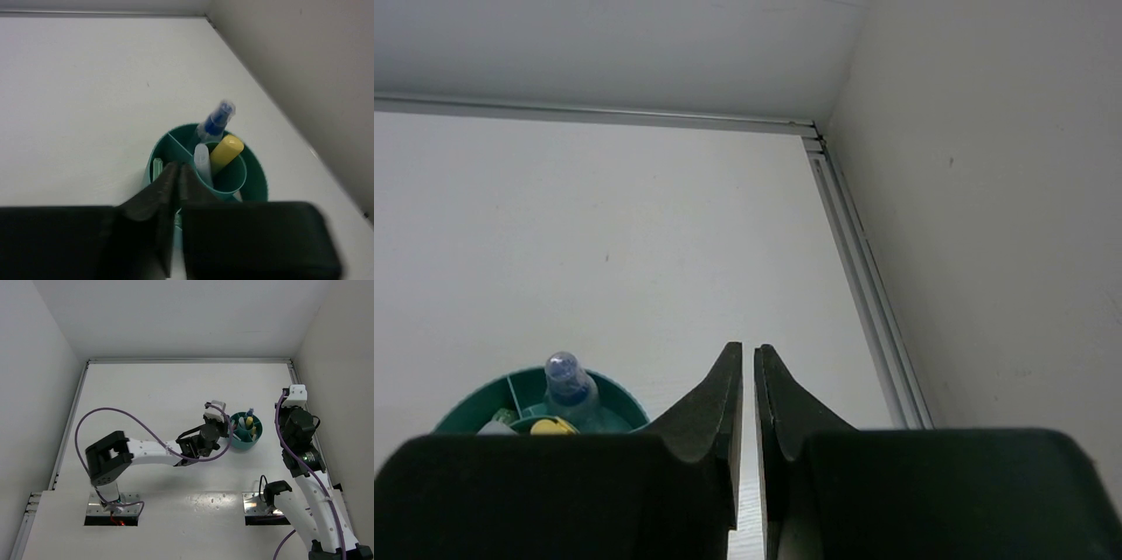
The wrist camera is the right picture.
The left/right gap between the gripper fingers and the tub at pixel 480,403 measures 18.7 centimetres left.
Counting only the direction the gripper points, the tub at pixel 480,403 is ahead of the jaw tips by 6.5 centimetres.
